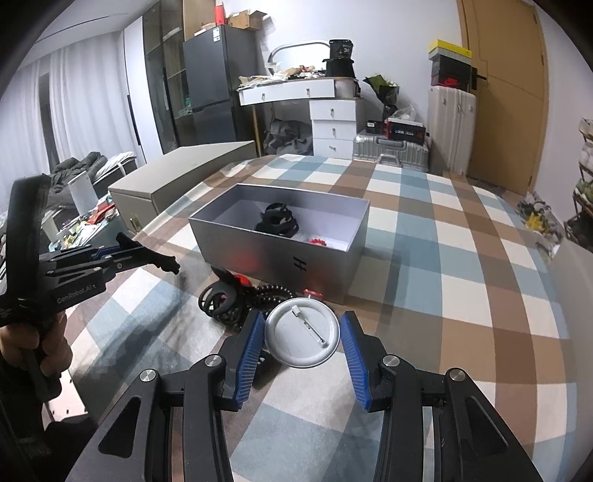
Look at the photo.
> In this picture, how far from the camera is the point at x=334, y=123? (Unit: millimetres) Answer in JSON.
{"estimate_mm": 1432}
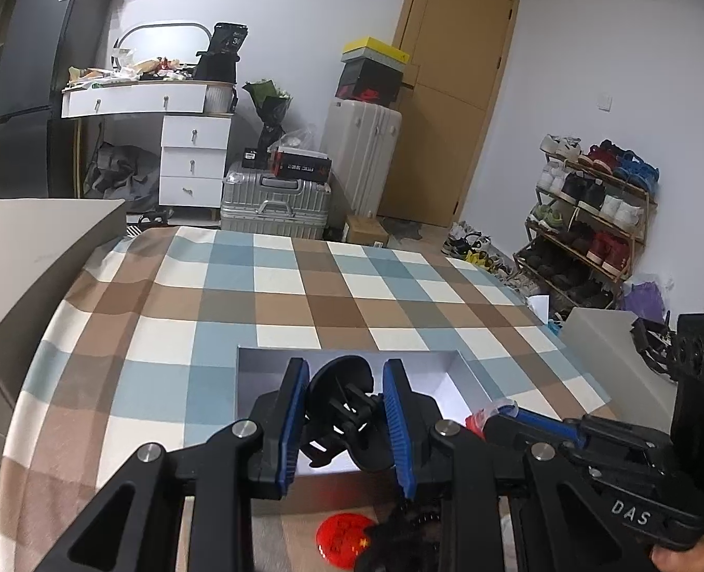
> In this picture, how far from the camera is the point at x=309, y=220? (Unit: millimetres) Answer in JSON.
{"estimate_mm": 1399}
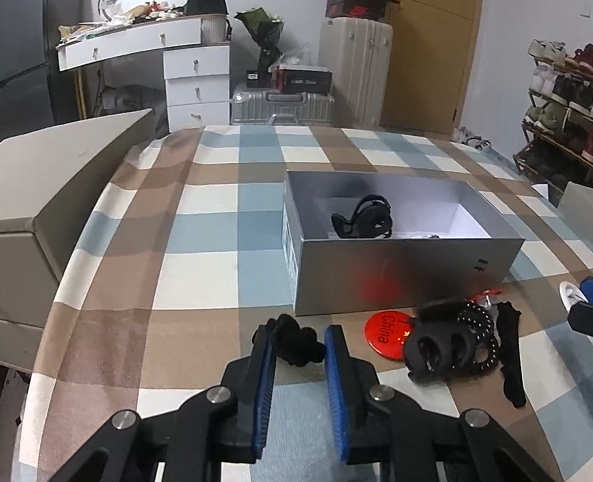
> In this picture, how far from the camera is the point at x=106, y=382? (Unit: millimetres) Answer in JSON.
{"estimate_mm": 151}
